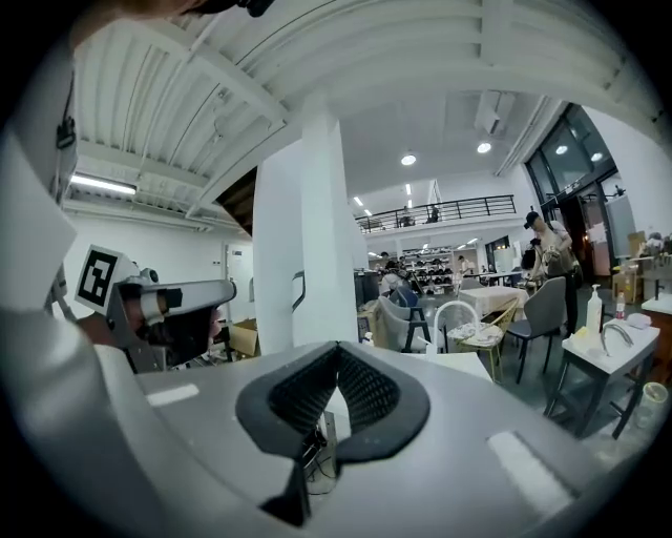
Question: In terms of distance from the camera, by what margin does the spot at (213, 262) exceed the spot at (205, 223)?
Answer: 0.45 m.

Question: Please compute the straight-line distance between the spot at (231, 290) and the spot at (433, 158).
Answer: 6.76 m.

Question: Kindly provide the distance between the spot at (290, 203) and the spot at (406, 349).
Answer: 1.93 m.

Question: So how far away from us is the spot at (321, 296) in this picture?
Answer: 0.83 m.

